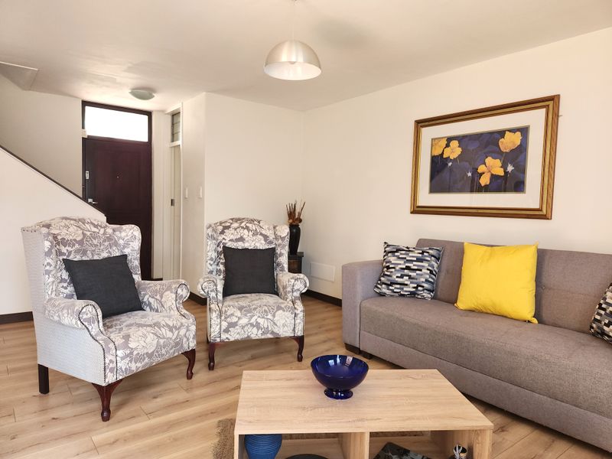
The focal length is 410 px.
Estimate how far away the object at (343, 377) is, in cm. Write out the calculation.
Opposite edges: (310, 367), (369, 367)
Real size ≈ 25.4 cm
Size in pixels = 369 - 310 = 59 px
Depth = focal length · real size / size in pixels = 410 · 25.4 / 59 = 176.5 cm
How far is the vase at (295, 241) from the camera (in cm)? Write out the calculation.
Opposite edges: (294, 224), (294, 255)
Real size ≈ 39.8 cm
Size in pixels = 255 - 224 = 31 px
Depth = focal length · real size / size in pixels = 410 · 39.8 / 31 = 526.4 cm
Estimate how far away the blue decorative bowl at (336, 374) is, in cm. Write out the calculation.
Opposite edges: (311, 369), (368, 369)
Real size ≈ 25.2 cm
Size in pixels = 368 - 311 = 57 px
Depth = focal length · real size / size in pixels = 410 · 25.2 / 57 = 181.3 cm
